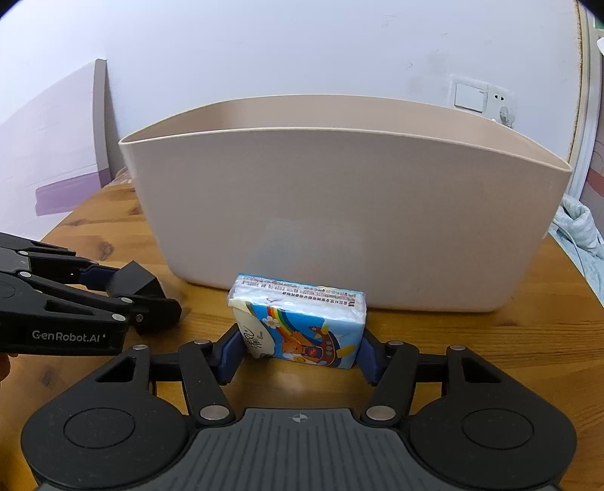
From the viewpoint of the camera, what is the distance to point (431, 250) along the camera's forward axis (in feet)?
0.491

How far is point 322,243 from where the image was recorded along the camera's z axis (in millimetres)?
162

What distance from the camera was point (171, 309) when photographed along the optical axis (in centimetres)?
16.5

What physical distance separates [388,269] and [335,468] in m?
0.136

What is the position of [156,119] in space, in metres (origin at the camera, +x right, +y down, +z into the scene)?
(-0.356, -0.366, 0.571)

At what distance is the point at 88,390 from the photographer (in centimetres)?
5.4

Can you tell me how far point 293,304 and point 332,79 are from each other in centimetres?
54.5

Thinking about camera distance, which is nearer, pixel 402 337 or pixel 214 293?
pixel 402 337

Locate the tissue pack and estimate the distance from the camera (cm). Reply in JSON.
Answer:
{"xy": [302, 327], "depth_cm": 11.8}

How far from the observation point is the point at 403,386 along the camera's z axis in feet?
0.225

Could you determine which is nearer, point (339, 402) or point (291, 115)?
point (339, 402)

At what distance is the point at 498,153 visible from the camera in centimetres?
10.6

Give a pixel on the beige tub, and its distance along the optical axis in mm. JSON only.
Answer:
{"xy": [339, 226], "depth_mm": 152}

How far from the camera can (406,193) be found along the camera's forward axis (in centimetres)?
13.2

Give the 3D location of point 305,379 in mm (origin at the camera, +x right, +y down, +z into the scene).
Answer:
(4, 64, 151)

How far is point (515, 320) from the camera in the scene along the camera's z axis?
170 mm

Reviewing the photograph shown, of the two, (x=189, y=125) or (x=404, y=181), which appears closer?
(x=404, y=181)

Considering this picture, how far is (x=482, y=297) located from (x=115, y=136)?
0.833 m

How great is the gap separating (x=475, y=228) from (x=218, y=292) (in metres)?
0.181
